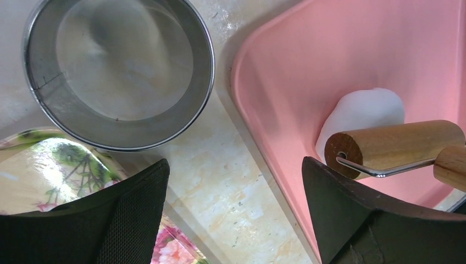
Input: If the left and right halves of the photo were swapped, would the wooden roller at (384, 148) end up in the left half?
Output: yes
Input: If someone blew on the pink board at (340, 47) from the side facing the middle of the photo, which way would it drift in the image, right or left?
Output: right
